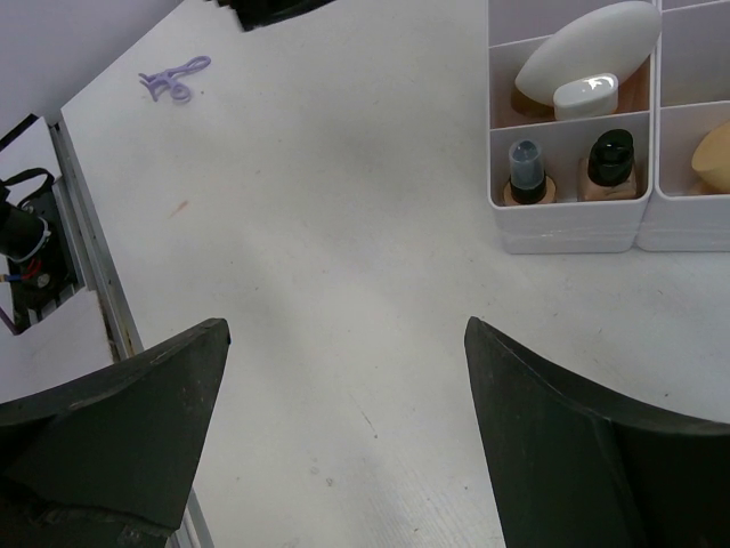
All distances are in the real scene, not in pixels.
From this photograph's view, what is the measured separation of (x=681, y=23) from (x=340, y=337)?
0.308 m

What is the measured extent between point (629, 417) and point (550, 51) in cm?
25.7

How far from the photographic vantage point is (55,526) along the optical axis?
7.0cm

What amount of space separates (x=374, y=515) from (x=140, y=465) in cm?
25.7

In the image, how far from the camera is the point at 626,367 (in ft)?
0.954

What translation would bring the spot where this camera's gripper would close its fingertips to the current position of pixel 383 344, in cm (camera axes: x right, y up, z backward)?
(2.1, -3.5, -21.1)

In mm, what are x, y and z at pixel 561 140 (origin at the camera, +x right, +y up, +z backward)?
(126, 90, -285)

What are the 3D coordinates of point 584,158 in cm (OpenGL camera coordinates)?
(14.3, 8.0, -28.9)

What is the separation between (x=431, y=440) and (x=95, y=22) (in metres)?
0.825

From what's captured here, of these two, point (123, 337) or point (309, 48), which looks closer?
point (123, 337)

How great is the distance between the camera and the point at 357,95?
1.599 feet

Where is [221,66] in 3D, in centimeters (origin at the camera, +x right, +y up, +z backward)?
(-19.8, 29.5, -61.1)

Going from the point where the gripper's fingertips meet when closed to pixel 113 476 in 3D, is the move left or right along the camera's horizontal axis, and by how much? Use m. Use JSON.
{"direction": "left", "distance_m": 0.041}

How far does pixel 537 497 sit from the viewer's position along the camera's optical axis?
0.296 feet

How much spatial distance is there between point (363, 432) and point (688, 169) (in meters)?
0.287

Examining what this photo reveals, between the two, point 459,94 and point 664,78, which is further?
point 459,94

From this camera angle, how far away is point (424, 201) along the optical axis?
15.76 inches

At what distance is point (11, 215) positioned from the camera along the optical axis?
0.539 meters

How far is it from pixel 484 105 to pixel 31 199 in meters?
0.650

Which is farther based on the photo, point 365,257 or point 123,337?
point 123,337

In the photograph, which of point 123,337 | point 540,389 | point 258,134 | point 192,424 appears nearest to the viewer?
point 540,389

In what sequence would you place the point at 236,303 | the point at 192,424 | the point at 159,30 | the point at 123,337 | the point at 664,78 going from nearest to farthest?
the point at 192,424, the point at 664,78, the point at 236,303, the point at 123,337, the point at 159,30

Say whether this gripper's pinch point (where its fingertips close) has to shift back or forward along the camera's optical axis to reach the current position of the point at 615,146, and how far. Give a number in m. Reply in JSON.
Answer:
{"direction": "forward", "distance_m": 0.098}

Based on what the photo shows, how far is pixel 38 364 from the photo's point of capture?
1.653ft

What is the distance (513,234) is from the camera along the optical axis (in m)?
0.321

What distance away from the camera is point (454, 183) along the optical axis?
397 millimetres

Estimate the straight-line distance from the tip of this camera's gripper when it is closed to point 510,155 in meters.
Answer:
0.181
